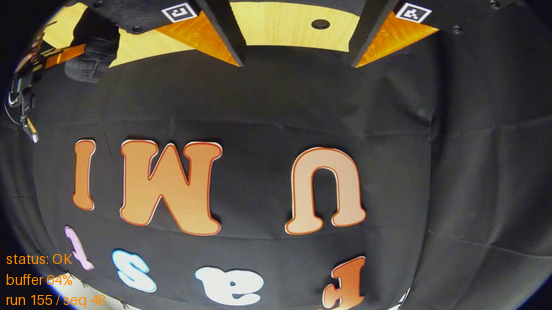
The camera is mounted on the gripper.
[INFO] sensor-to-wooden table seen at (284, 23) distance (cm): 45.5
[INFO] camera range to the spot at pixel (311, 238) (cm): 57.4
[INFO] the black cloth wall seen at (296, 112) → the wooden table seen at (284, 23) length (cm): 31.7
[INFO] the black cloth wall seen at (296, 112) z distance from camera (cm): 60.2
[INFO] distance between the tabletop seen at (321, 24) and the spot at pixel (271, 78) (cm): 25.0
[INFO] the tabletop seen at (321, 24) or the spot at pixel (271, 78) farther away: spot at pixel (271, 78)
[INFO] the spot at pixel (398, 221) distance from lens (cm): 58.2
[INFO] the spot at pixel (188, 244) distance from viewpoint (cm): 49.2
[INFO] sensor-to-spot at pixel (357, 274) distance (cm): 59.0
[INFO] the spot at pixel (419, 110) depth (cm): 58.4
